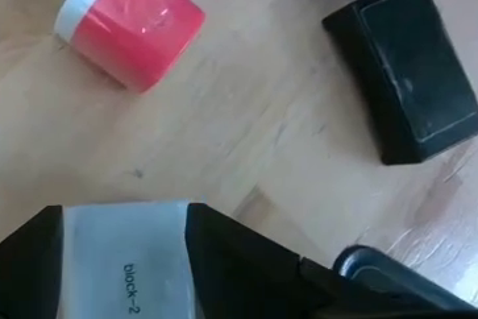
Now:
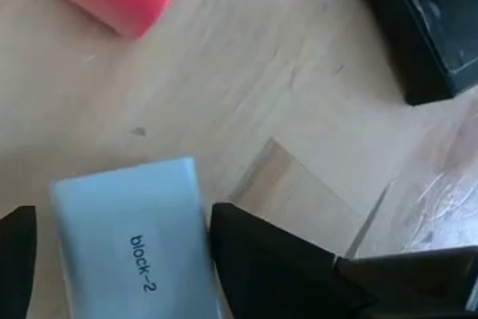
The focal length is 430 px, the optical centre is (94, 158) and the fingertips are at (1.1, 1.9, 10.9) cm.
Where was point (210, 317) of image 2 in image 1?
out of view
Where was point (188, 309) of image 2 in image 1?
out of view
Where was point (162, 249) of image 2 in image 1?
[150, 278]
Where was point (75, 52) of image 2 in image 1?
[86, 100]
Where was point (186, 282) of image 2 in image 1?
[166, 308]
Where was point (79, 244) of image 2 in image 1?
[80, 266]
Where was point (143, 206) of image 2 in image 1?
[138, 238]
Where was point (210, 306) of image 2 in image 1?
out of view
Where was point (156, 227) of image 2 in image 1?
[146, 258]
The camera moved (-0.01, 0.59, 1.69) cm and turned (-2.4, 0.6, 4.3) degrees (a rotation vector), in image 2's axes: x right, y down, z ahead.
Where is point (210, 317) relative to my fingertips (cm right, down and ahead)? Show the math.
In image 1: out of view, so can't triangulate
Depth ≈ 10.3 cm
Right of the camera = (x − centre x) × depth ÷ focal length = (210 − 94) × 10.3 ÷ 430 = 2.8 cm
Down from the camera = (y − centre y) × depth ÷ focal length = (317 − 158) × 10.3 ÷ 430 = 3.8 cm
From the fingertips = (right, down, depth) − fingertips = (2.8, 3.8, 10.3) − (1.1, 1.9, 10.9) = (1.7, 1.9, -0.6) cm
Would the fingertips close on that exact spot? maybe
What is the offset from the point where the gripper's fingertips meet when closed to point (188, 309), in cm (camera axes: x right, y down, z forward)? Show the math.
In image 1: out of view, so can't triangulate
Depth ≈ 10.2 cm
Right of the camera = (x − centre x) × depth ÷ focal length = (188 − 94) × 10.2 ÷ 430 = 2.2 cm
Down from the camera = (y − centre y) × depth ÷ focal length = (309 − 158) × 10.2 ÷ 430 = 3.6 cm
From the fingertips = (right, down, depth) − fingertips = (2.2, 3.6, 10.2) − (1.1, 1.9, 10.9) = (1.1, 1.7, -0.7) cm
Would the fingertips close on that exact spot? maybe
